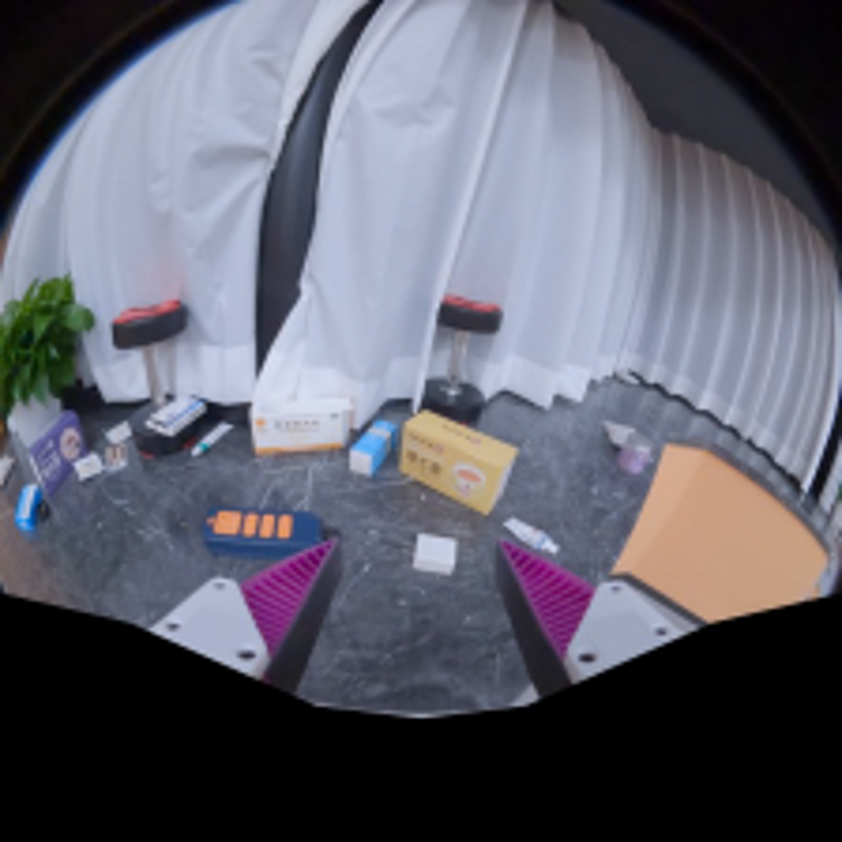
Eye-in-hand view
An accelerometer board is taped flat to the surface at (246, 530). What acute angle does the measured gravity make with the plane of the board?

87 deg

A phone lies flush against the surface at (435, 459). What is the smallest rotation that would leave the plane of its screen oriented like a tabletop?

89 deg

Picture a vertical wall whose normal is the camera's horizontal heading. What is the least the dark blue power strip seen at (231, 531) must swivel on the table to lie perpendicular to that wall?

74 deg

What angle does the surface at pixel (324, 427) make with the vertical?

1 deg

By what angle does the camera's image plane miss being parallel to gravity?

28 deg

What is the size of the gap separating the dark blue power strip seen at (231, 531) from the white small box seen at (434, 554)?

117 mm

